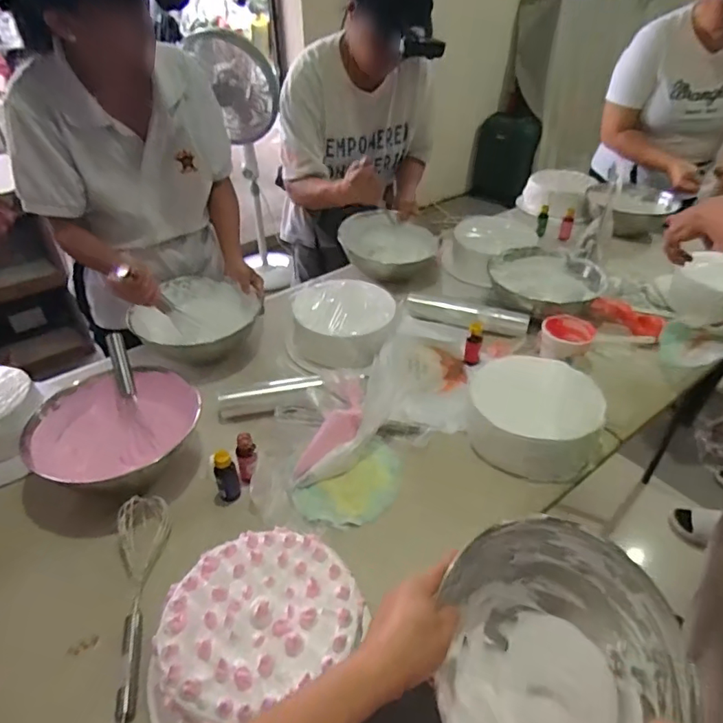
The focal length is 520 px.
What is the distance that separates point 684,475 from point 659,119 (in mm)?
1094

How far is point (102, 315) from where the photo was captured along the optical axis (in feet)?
3.577

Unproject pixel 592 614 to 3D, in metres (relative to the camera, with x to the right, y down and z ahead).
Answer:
(0.233, 0.254, 0.521)

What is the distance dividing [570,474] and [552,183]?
105.9 cm

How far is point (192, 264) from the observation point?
1037mm

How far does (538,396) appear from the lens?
2.616 ft

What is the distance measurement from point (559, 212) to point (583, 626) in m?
1.215

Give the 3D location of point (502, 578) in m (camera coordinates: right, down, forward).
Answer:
(0.146, 0.225, 0.536)

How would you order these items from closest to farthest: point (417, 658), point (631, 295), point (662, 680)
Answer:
1. point (417, 658)
2. point (662, 680)
3. point (631, 295)

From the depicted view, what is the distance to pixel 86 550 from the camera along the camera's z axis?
0.640m

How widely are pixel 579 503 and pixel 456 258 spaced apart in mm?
817

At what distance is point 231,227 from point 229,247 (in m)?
0.048

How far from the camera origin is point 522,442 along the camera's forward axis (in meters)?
0.728

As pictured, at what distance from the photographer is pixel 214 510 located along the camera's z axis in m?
0.734

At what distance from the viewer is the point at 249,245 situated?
8.331 ft

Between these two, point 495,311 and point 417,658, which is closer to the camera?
point 417,658

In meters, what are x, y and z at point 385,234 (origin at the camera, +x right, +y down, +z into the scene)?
(0.056, -0.301, 1.226)

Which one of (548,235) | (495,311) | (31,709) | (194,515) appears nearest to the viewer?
(31,709)

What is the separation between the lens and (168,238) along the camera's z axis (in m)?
1.034

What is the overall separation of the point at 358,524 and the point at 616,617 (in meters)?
0.324

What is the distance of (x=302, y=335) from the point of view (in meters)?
1.017

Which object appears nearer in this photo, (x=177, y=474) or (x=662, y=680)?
(x=662, y=680)

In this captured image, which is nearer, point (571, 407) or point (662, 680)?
point (662, 680)
